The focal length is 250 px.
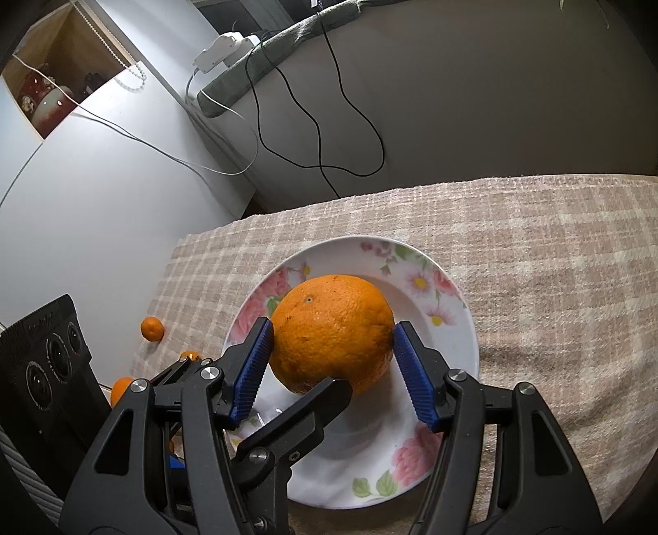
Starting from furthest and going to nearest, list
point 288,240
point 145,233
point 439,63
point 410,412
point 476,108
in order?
1. point 145,233
2. point 476,108
3. point 439,63
4. point 288,240
5. point 410,412

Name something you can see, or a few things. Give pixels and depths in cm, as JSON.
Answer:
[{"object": "checked table", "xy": [535, 247], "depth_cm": 13.7}, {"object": "orange", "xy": [333, 329], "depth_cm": 11.3}]

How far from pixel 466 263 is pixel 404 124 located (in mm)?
374

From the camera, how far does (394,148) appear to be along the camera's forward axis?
481 mm

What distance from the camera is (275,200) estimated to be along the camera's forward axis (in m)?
0.706

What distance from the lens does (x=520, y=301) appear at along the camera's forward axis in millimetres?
126

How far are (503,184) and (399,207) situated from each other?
10.0 centimetres

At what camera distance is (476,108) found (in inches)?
13.43

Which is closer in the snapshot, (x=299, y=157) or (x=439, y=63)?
(x=439, y=63)

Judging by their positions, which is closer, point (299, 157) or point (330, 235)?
point (330, 235)

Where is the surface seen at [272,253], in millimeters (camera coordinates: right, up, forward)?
(-63, 7, 273)

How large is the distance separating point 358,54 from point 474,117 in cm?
23.7

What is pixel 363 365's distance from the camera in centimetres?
11.0

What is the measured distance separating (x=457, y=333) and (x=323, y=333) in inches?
2.66

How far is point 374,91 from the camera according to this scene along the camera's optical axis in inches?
14.82

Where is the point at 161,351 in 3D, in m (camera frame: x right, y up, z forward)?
(-0.238, -0.129, 0.283)

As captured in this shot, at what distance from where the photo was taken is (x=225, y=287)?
28.3 cm

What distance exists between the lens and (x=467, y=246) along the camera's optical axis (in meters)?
0.167
